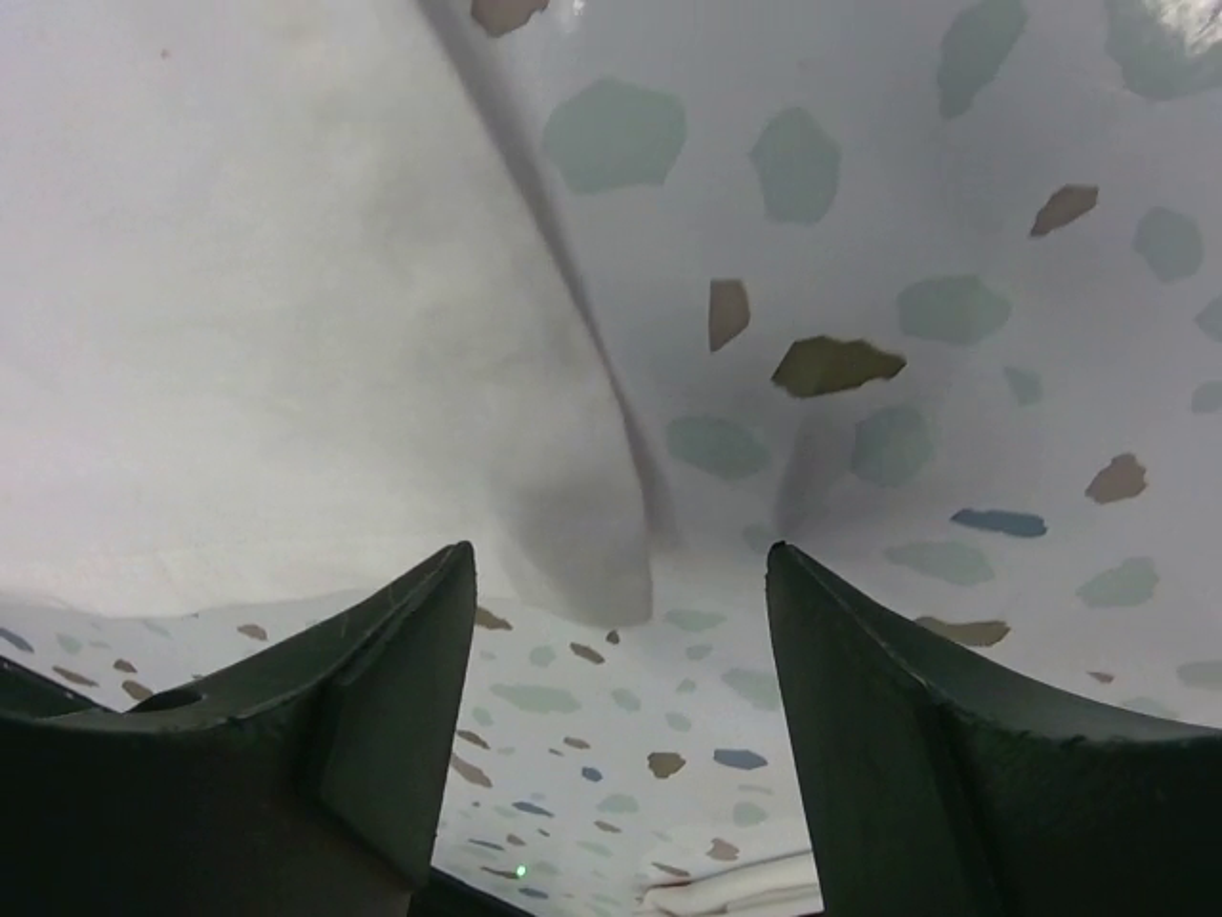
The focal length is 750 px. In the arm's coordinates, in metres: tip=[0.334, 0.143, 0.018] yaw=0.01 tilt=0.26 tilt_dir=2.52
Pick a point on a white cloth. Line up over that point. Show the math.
White cloth: pixel (298, 358)
Spot straight below the gripper: (632, 514)
Gap right in the image ≈ -0.069 m
Gap up in the image ≈ 0.031 m
Image right, in the arm's axes = (cos(yaw), sin(yaw)) = (cos(0.01), sin(0.01)) = (1.000, 0.010)
Image up, in the arm's axes = (-sin(yaw), cos(yaw)) = (-0.010, 1.000)
Move = gap right × image right + gap up × image up = -0.069 × (1.000, 0.010) + 0.031 × (-0.010, 1.000) = (-0.069, 0.030) m
Target = tip + move = (0.334, 0.143) + (-0.069, 0.030) = (0.265, 0.173) m
Length of the move = √((-0.069)² + 0.030²) = 0.075 m
Lined up before the move (within 0.02 m)? 0.075 ≥ 0.02, so no
